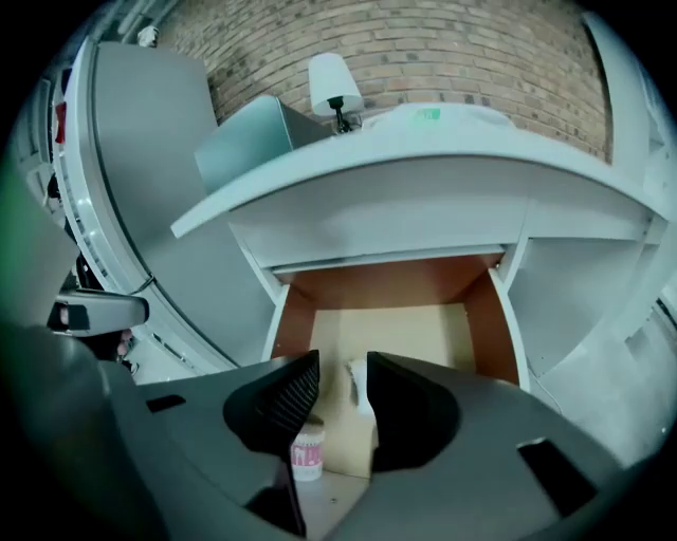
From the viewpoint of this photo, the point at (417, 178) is 112 mm away.
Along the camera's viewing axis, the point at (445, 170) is 103 mm out.
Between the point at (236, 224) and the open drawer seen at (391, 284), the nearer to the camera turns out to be the point at (236, 224).
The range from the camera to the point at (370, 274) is 208 mm.
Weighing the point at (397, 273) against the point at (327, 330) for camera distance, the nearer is the point at (397, 273).
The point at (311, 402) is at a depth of 90 mm.
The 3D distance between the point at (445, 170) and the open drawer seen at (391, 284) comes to 162 mm.
